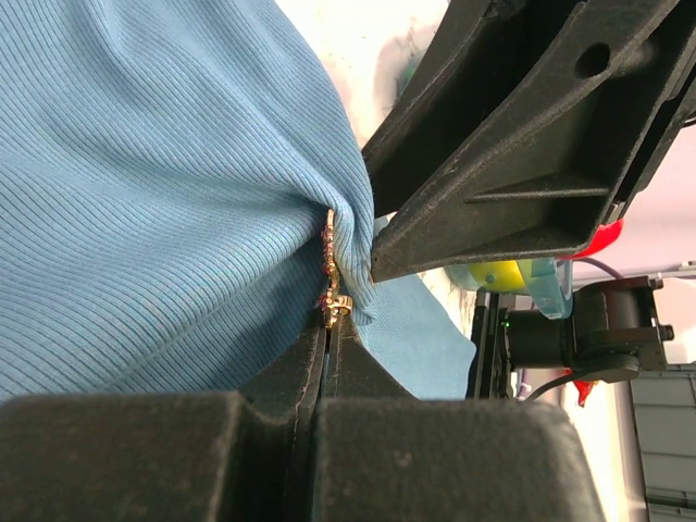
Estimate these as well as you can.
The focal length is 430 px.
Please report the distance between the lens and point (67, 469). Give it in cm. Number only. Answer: 3.0
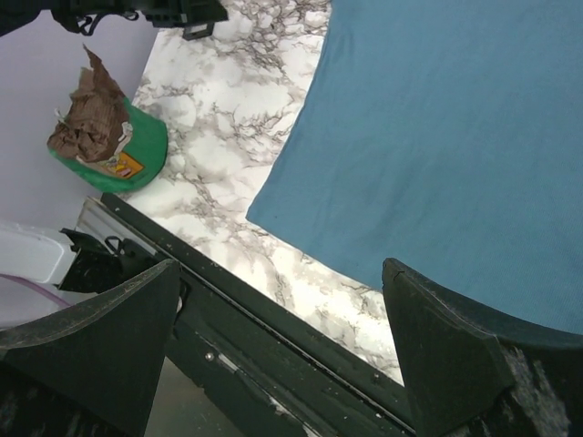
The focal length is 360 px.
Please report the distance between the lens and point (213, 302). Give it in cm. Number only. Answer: 50.4
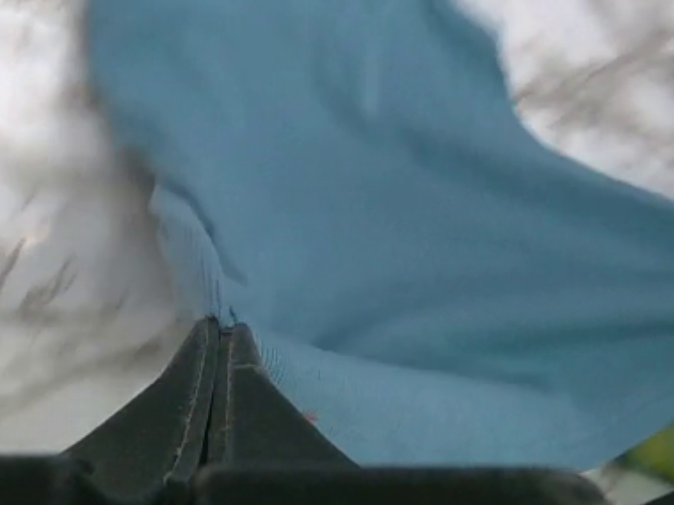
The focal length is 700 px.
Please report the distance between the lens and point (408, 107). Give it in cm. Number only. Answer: 41.7
